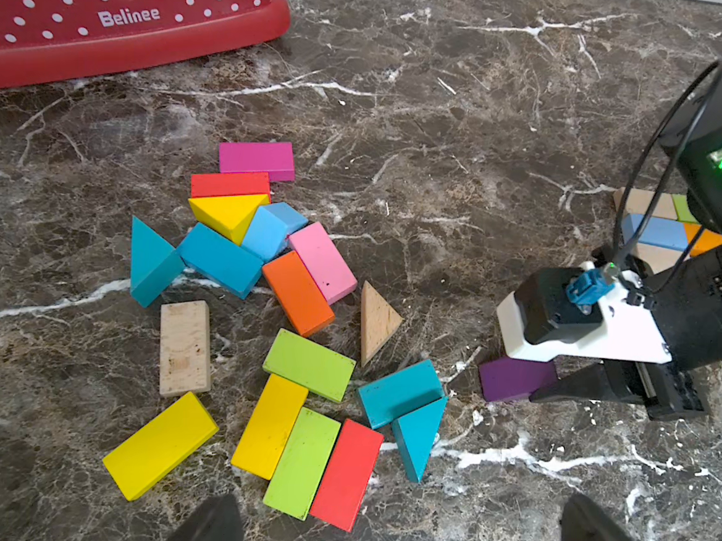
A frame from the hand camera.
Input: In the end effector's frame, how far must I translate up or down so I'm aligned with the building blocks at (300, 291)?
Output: 6.0 centimetres down
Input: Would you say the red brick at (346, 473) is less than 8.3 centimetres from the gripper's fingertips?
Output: no
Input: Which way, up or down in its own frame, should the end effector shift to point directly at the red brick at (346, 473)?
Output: down
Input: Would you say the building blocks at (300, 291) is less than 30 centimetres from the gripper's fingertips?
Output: yes
